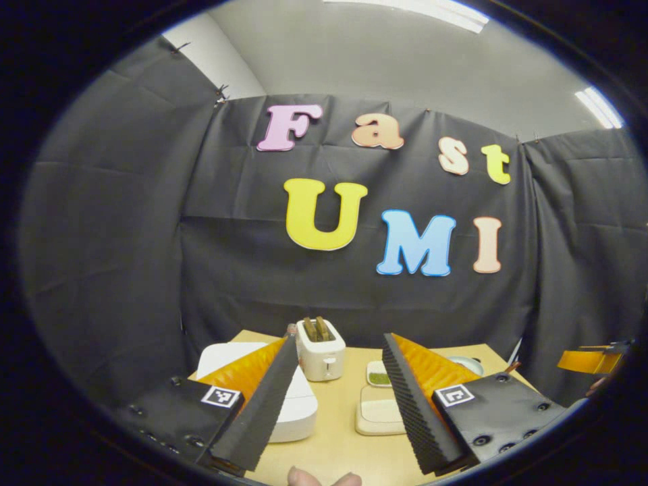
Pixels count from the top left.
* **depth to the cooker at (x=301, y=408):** 11.4in
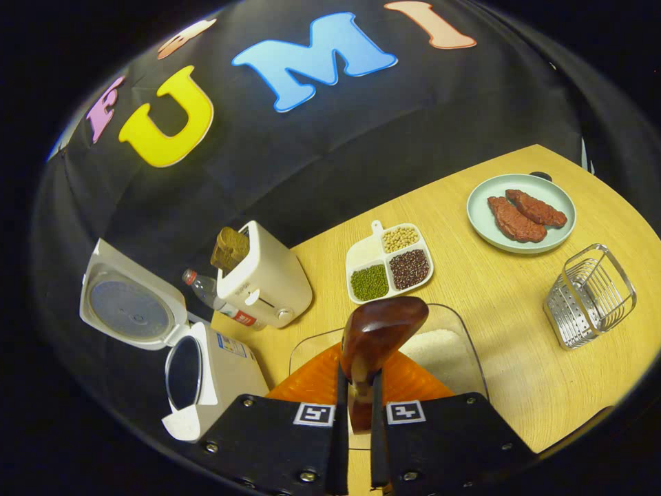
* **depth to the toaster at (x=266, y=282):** 14.3in
